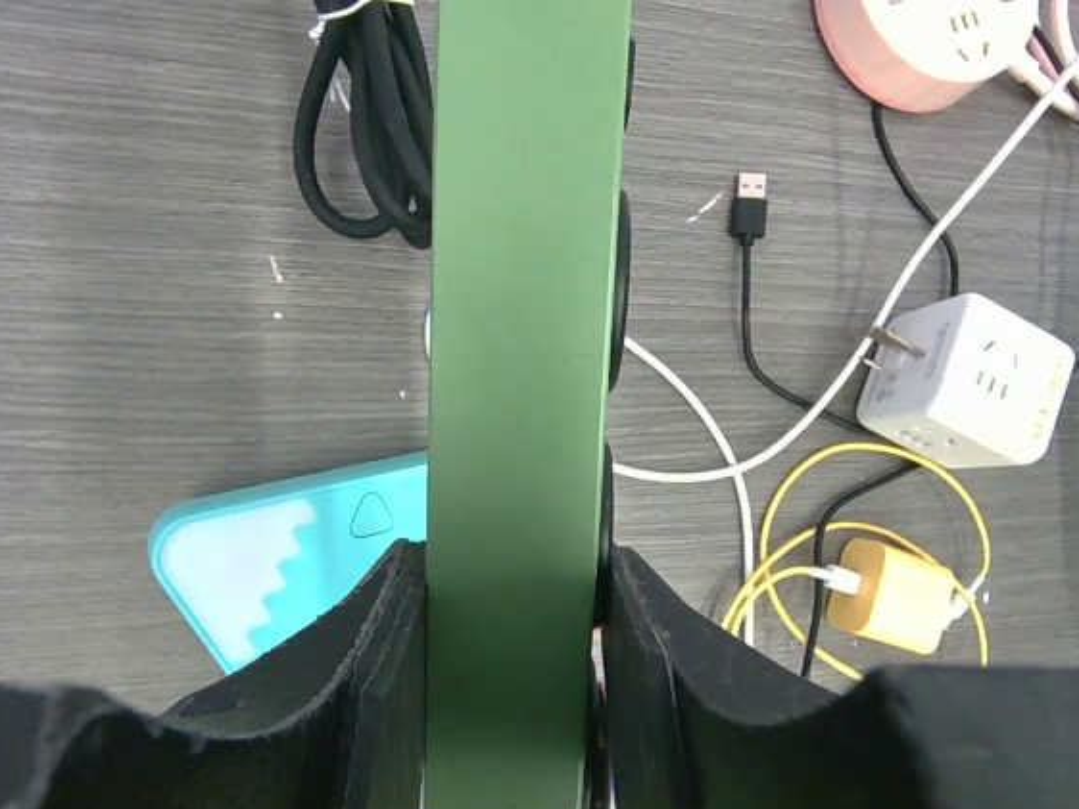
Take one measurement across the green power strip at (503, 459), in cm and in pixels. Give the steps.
Real span ≈ 2.7 cm
Edge pixels: (429, 456), (602, 465)
Span in pixels = √((602 - 429)² + (465 - 456)²) = 173 px
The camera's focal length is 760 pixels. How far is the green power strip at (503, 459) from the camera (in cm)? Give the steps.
Distance = focal length × real span / span in pixels = 760 × 2.7 / 173 = 11.9 cm
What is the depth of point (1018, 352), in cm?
30.8
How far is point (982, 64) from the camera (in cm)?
33.8
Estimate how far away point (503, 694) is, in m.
0.124
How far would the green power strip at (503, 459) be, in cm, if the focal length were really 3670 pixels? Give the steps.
Distance = focal length × real span / span in pixels = 3670 × 2.7 / 173 = 57.3 cm
